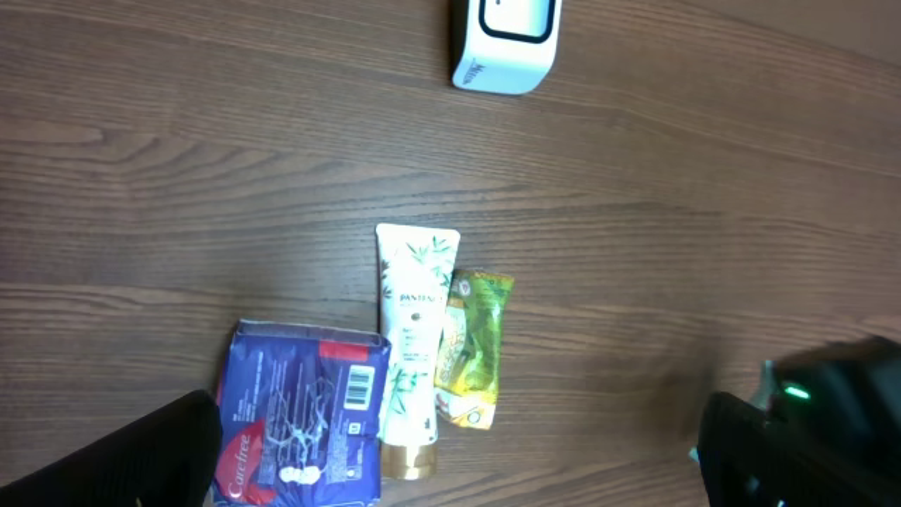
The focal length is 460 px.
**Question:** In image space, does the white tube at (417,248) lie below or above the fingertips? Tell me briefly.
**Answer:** The white tube at (417,248) appears above the fingertips in the picture.

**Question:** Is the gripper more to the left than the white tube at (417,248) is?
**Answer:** No.

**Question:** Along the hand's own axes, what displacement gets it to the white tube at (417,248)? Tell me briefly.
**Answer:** It's 0.03 m left, 0.10 m down and 0.30 m forward.

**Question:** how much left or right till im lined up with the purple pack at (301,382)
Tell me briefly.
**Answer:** About 0.11 m left.

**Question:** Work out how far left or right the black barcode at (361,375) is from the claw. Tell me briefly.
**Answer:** For the black barcode at (361,375): 0.07 m left.

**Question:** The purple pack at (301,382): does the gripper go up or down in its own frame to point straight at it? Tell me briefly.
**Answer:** Go down.

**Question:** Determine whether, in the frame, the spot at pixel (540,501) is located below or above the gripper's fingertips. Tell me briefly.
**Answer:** In the frame, the spot at pixel (540,501) is below the gripper's fingertips.

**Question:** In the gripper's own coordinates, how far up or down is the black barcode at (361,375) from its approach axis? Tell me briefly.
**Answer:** It's 0.16 m down in the gripper's frame.

